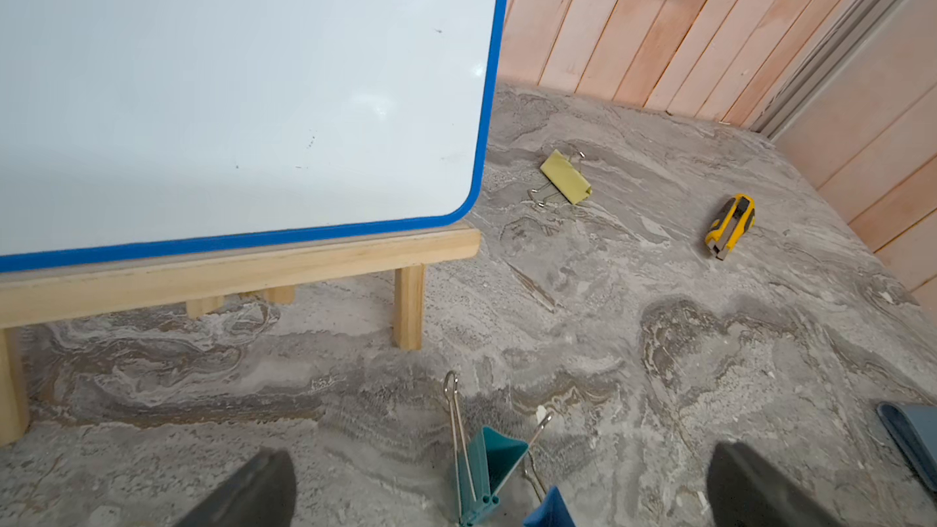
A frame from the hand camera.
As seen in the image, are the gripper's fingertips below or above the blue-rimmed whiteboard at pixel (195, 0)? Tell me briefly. In the image, the gripper's fingertips are below the blue-rimmed whiteboard at pixel (195, 0).
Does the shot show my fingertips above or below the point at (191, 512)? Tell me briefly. In the shot, the fingertips are above the point at (191, 512).
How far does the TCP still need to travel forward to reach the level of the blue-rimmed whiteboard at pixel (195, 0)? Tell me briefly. Looks like 9.9cm.
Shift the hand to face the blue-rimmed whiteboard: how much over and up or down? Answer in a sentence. I'd say 10.2cm left and 8.0cm up.
